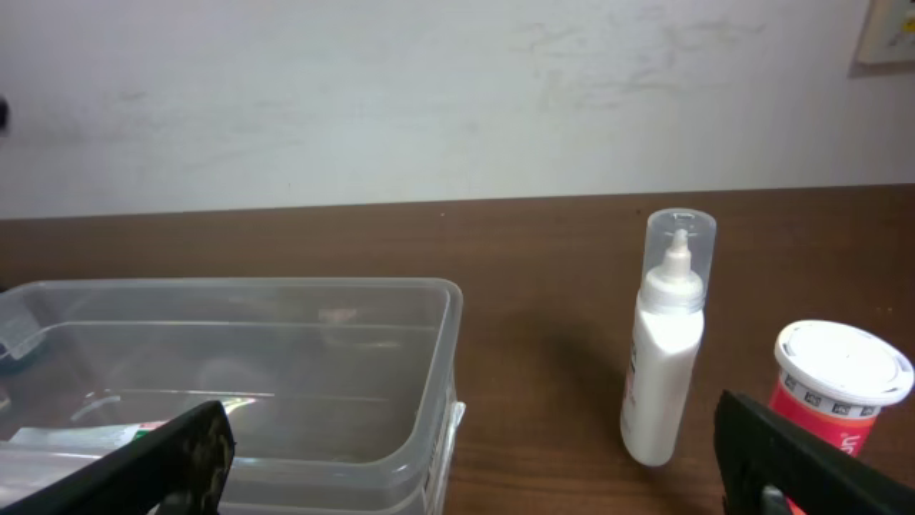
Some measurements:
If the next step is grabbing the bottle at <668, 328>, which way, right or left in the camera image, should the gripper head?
right
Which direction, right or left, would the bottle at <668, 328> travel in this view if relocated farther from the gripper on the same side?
right
